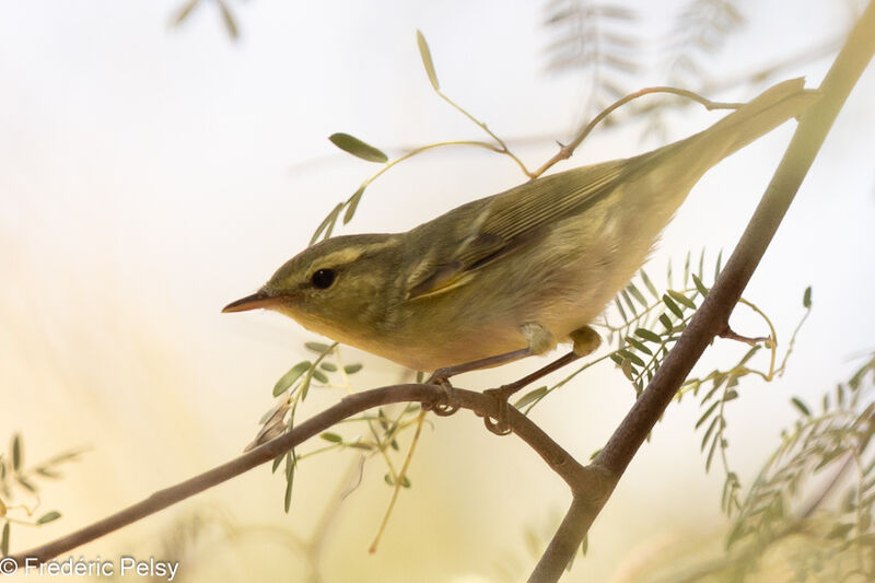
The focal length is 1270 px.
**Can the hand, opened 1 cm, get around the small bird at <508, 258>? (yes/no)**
No

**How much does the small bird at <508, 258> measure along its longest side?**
12.1 cm

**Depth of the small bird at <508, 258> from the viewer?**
25.0 cm

